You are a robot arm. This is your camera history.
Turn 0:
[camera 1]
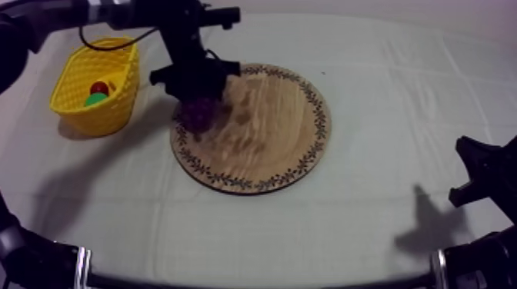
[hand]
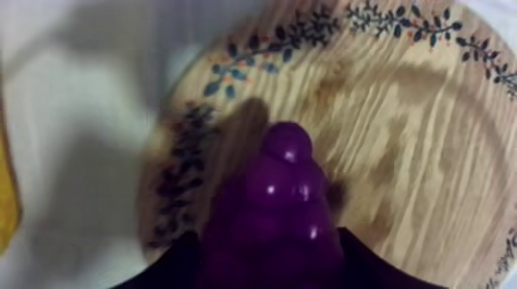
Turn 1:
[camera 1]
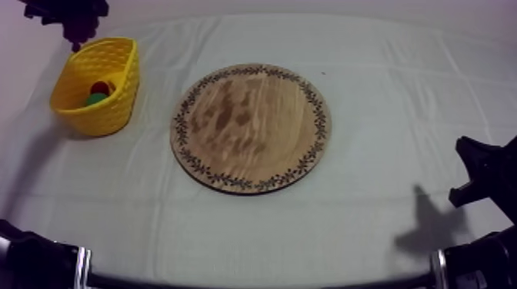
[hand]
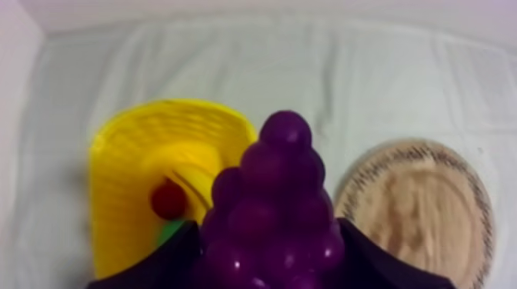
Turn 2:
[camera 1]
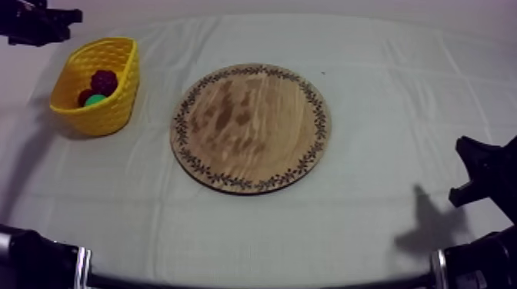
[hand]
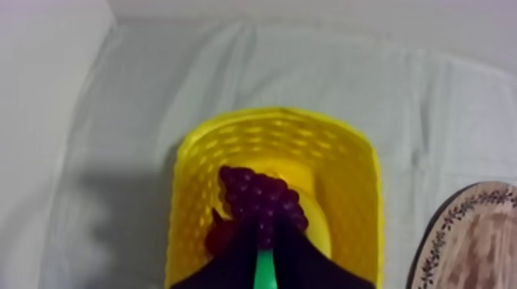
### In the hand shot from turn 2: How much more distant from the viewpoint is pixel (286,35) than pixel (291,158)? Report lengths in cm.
11.1 cm

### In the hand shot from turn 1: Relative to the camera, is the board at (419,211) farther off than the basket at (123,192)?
yes

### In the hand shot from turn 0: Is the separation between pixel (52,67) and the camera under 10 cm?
no

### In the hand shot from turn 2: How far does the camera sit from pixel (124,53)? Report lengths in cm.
47.2 cm

